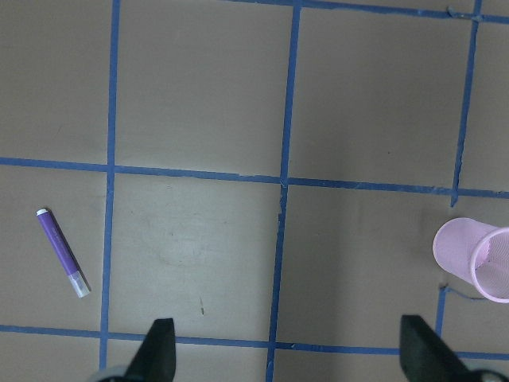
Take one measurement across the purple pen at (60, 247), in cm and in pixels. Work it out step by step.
True span ≈ 13.4 cm
Edges: (41, 209), (85, 295)
Apparent span = √((85 − 41)² + (295 − 209)²) = 97 px
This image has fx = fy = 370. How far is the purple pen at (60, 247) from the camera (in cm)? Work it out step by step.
Distance from the camera = focal length × true span / apparent span = 370 × 13.4 / 97 = 51.1 cm
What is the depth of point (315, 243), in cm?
52.2
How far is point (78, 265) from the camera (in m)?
0.52
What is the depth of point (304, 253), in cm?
52.3
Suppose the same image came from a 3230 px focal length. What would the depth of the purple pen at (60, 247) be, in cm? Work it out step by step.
Distance from the camera = focal length × true span / apparent span = 3230 × 13.4 / 97 = 446.2 cm
